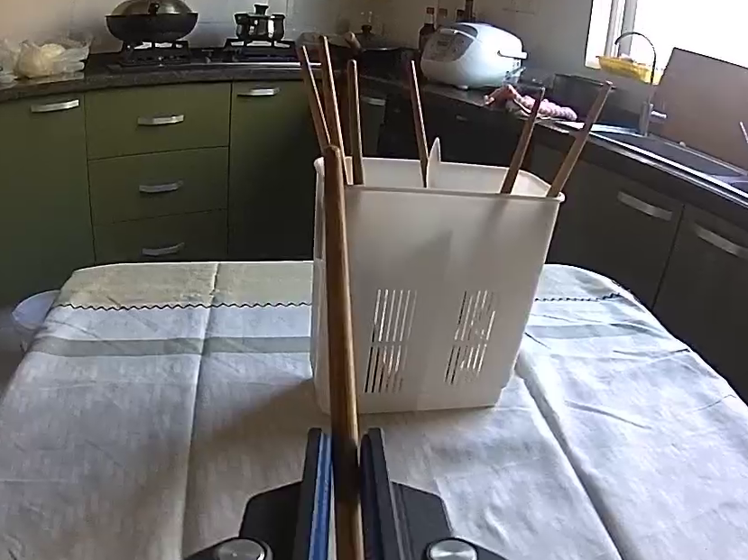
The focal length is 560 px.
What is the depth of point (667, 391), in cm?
41.4
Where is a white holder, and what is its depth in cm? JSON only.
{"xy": [430, 298], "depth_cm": 32.5}
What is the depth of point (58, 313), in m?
0.441
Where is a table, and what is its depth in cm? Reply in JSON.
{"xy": [131, 443], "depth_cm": 32.2}
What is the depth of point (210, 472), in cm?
30.9
